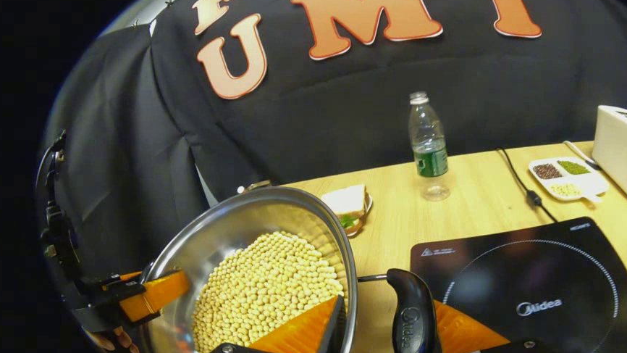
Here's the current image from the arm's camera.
1. Need to know the nearer one: the surface at column 316, row 322 or the surface at column 323, row 149.
The surface at column 316, row 322
2. Between the surface at column 240, row 84 and the surface at column 316, row 322, how far is it, in cm?
72.7 cm
3. Which one's further back, the surface at column 561, row 136 or the surface at column 466, row 238?
The surface at column 561, row 136
4. Does the surface at column 240, row 84 lie beyond 50 cm of the camera?
Yes
